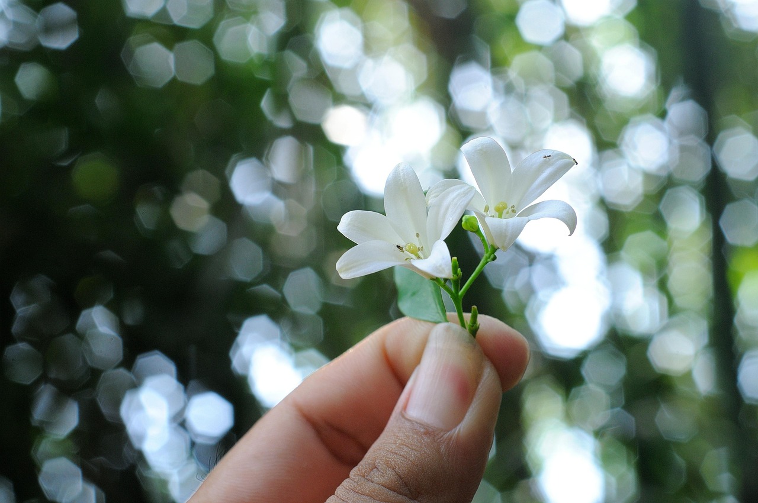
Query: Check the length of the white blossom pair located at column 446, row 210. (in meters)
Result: 0.047 meters.
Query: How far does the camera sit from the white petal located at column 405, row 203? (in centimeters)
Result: 12.9 centimeters.
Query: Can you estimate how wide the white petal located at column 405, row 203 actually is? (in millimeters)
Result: 8 millimeters.
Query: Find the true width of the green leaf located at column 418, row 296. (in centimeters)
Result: 0.9 centimeters.
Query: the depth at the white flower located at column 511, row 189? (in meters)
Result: 0.132 meters.
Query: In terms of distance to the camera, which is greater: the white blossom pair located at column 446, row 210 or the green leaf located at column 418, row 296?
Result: The green leaf.
